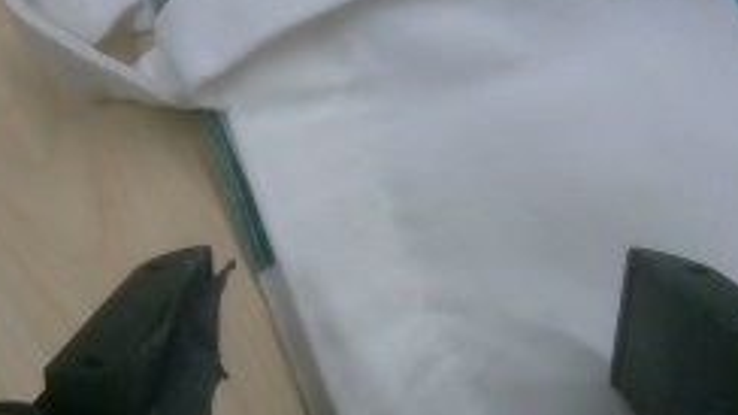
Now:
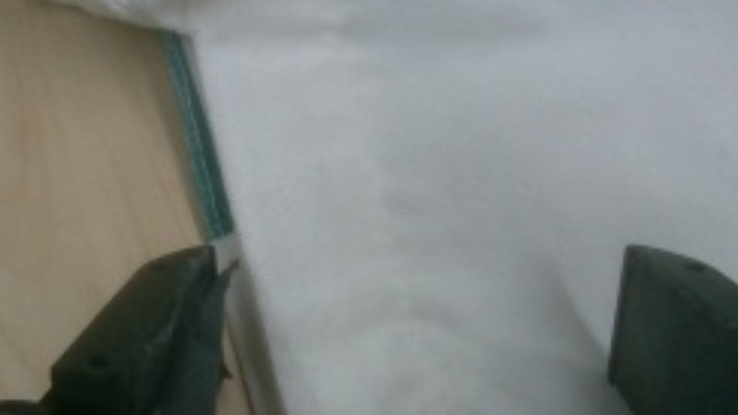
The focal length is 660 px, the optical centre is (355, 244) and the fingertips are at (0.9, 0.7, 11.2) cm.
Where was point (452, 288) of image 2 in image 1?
[459, 282]
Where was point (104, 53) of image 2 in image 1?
[158, 135]
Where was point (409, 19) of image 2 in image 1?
[403, 68]
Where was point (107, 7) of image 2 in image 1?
[157, 98]
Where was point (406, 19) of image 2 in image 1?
[401, 68]
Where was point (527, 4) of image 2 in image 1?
[503, 46]
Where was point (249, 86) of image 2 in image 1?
[275, 144]
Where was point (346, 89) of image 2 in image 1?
[355, 135]
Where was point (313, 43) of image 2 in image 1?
[324, 103]
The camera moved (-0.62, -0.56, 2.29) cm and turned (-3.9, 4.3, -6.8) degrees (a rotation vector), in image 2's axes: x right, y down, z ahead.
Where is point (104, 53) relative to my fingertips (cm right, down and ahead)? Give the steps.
Match in image 1: (158, 135)
Lens distortion: small, but the parallax is too slight for a reliable depth
Depth by eye ≈ 13.2 cm
Right of the camera = (x - centre x) * depth / focal length = (104 - 355) * 13.2 / 660 = -5.0 cm
Down from the camera = (y - centre y) * depth / focal length = (53 - 244) * 13.2 / 660 = -3.8 cm
From the fingertips = (right, down, depth) - fingertips = (-5.0, -3.8, 13.2) - (0.9, 0.7, 11.2) = (-5.9, -4.5, 2.0) cm
Between the fingers? no
